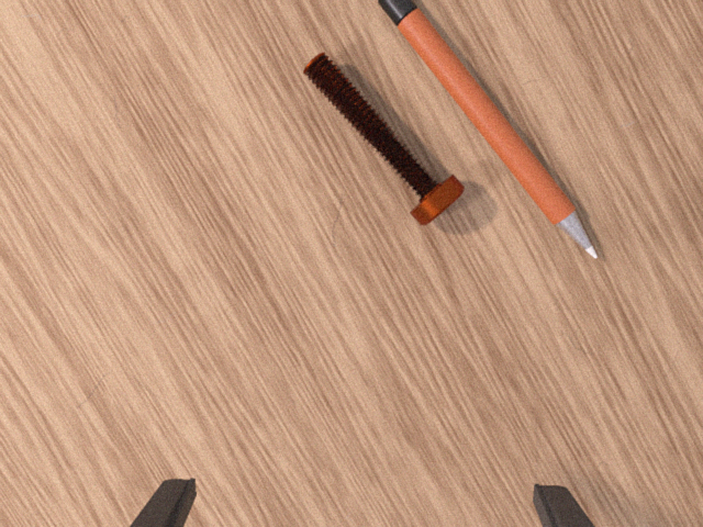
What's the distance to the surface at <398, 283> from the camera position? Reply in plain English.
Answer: It's roughly 26.6 cm from the lens.
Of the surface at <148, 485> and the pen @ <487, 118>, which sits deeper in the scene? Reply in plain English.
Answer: That's the surface at <148, 485>.
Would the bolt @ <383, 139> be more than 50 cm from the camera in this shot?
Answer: No.
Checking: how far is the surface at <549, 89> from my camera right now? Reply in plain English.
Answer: 24.9 cm from the camera.
